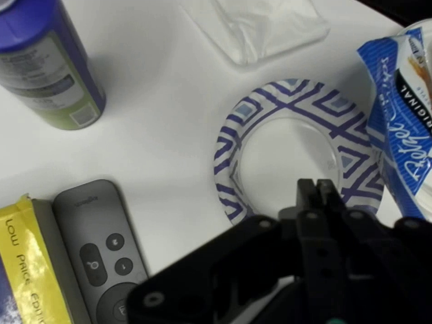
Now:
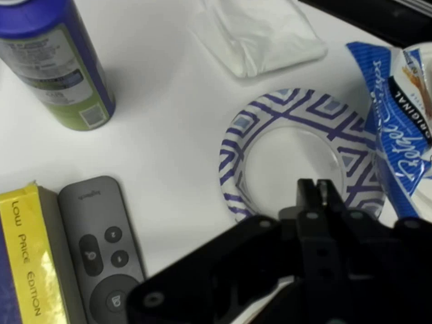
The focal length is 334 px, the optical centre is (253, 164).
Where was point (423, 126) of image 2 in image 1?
[429, 123]
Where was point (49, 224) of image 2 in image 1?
[49, 240]
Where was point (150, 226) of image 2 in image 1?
[153, 228]
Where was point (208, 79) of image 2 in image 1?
[204, 66]
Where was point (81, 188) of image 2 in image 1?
[77, 194]
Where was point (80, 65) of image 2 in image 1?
[71, 70]
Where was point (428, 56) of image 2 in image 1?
[431, 34]
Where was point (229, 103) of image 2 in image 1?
[228, 91]
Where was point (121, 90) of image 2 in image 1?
[111, 82]
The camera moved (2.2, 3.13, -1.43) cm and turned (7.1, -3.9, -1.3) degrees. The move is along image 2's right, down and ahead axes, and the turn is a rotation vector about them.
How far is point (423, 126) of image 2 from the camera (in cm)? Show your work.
Same point in image 1: (429, 123)
Lens distortion: small
With the camera's turn undone = (429, 123) rotated by (-7.1, 3.9, 1.3) degrees = (458, 168)
Shift in y = 168 - 126 = 42 px
Pixels from centre = 168 - 164 = 4 px
Depth = (focal length * move down - pixels from centre * move ahead) / shift = (334 * 3.13 - 4 * (-1.43)) / 42 = (1045.42 - (-5.72)) / 42 = 1051.14 / 42 = 25.0 cm
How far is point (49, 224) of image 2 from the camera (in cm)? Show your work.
Same point in image 1: (49, 240)
Lens distortion: small
With the camera's turn undone = (49, 240) rotated by (-7.1, 3.9, 1.3) degrees = (70, 277)
Shift in y = 277 - 224 = 53 px
Pixels from centre = 277 - 164 = 113 px
Depth = (focal length * move down - pixels from centre * move ahead) / shift = (334 * 3.13 - 113 * (-1.43)) / 53 = (1045.42 - (-161.59)) / 53 = 1207.01 / 53 = 22.8 cm
